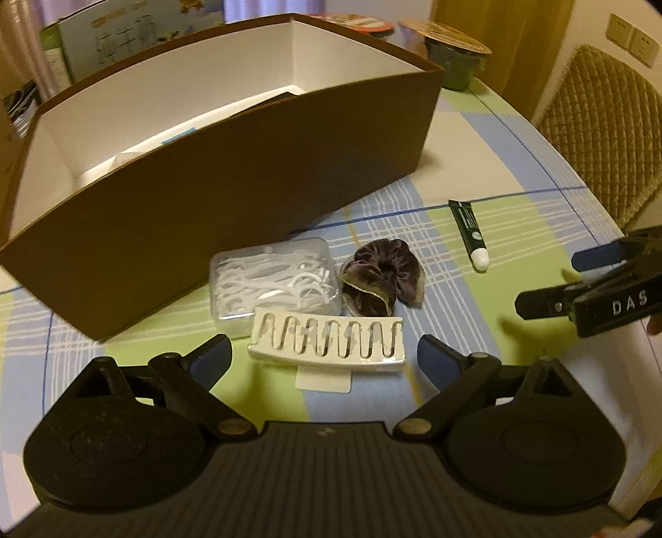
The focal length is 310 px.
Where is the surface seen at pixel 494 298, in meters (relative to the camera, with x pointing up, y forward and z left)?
(-0.029, 0.226, -0.139)

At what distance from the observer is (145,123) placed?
0.308 m

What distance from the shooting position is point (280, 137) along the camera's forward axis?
169 mm

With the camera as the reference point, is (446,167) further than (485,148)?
No

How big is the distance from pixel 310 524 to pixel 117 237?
165 mm

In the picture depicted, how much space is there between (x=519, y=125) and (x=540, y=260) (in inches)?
11.32

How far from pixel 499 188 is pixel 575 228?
0.115 m

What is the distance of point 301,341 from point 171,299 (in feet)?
0.390

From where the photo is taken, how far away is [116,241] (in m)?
0.144

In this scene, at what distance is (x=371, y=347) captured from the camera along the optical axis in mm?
158

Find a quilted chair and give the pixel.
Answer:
(600, 124)

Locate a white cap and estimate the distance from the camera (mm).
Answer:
(480, 260), 233 mm

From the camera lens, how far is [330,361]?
155mm

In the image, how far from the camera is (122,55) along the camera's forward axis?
26.3 cm

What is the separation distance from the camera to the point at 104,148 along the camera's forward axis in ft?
0.950

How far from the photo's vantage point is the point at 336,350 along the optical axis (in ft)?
0.520

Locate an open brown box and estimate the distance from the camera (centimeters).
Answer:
(232, 199), 18.2 centimeters

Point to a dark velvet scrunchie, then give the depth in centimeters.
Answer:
[382, 281], 18.7 centimeters

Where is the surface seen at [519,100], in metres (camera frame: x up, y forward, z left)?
(0.513, 0.733, -0.612)

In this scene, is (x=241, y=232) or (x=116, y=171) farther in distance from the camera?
(x=241, y=232)

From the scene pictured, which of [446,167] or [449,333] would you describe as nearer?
[449,333]
